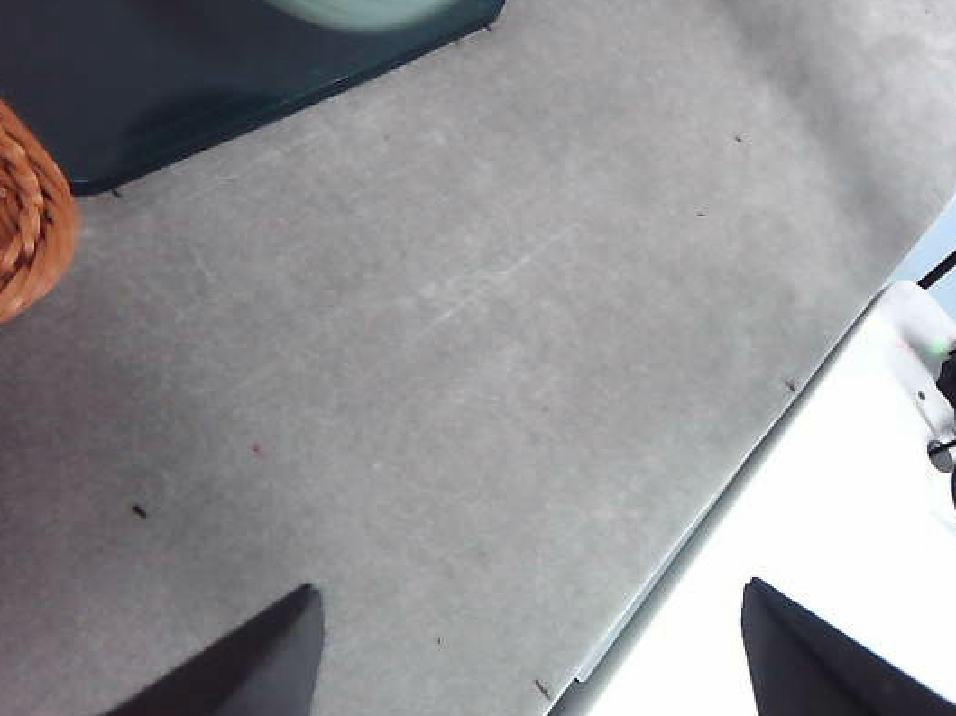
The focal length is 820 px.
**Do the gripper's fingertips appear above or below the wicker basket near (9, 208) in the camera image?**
In the camera image, the gripper's fingertips are below the wicker basket near (9, 208).

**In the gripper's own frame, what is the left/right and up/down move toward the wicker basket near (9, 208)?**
It's 5.9 inches to the left and 1.7 inches up in the gripper's frame.

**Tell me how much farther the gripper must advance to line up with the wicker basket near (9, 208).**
5.2 inches along the approach axis.

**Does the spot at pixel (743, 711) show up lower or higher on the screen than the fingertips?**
In the photo, the spot at pixel (743, 711) appears lower than the fingertips.

